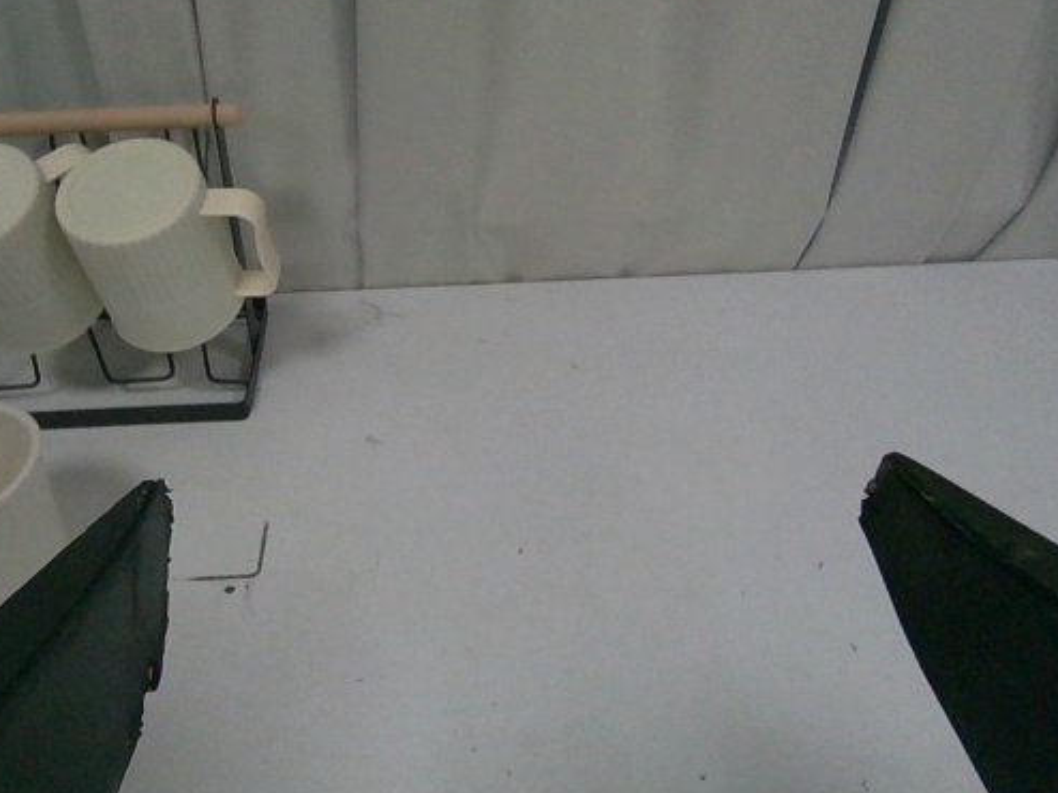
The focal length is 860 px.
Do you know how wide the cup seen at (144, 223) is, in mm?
93 mm
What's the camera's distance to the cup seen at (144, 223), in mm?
422 mm
